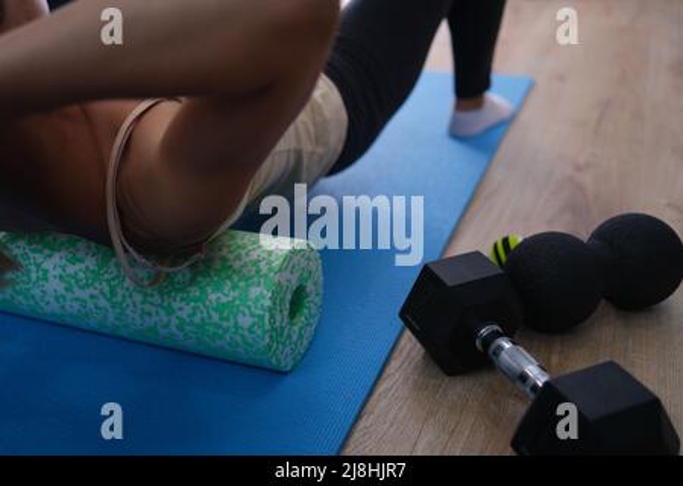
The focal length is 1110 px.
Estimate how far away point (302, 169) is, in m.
1.629
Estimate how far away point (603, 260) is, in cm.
151.0
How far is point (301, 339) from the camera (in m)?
1.530
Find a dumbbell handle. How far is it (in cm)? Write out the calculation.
Location: (512, 360)
Endpoints: (480, 330), (541, 388)
Size in pixels = √((541 − 480)² + (388 − 330)²) = 84 px
Actual size ≈ 10.5 cm
Distance from the camera = focal length × actual size / size in pixels = 1110 × 10.5 / 84 = 138.8 cm
